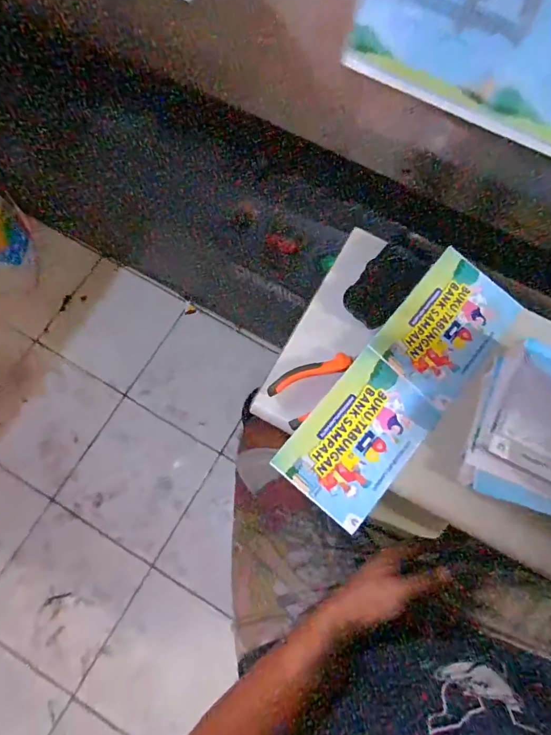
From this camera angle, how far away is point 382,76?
41.3cm

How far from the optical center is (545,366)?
36.8cm

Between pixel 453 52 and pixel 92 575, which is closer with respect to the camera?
pixel 453 52

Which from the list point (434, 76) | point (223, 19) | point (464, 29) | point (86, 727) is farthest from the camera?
point (86, 727)

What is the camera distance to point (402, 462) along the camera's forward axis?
1.357ft

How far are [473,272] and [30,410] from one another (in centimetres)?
115.2

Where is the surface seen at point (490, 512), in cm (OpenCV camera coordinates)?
(21.6, 14.5, 40.1)

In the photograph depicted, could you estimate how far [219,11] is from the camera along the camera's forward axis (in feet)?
1.803

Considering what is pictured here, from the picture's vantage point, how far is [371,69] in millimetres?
414

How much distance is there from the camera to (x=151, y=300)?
47.70 inches

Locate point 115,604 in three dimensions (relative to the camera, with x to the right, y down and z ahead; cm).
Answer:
(-38.9, 58.1, 105.5)

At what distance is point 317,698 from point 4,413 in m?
1.088

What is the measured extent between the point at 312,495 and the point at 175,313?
3.044 feet

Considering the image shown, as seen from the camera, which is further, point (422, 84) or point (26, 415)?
point (26, 415)

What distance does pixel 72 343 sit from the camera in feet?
3.788

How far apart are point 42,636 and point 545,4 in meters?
1.401

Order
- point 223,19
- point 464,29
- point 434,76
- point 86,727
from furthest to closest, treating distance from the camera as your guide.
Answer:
point 86,727, point 223,19, point 434,76, point 464,29

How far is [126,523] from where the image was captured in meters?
1.097

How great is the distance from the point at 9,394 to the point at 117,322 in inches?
13.11

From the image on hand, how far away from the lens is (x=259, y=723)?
0.383 metres

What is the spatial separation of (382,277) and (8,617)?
1.218m

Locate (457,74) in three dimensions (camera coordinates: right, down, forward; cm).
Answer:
(17.9, -28.7, 38.1)

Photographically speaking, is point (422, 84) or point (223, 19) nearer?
point (422, 84)
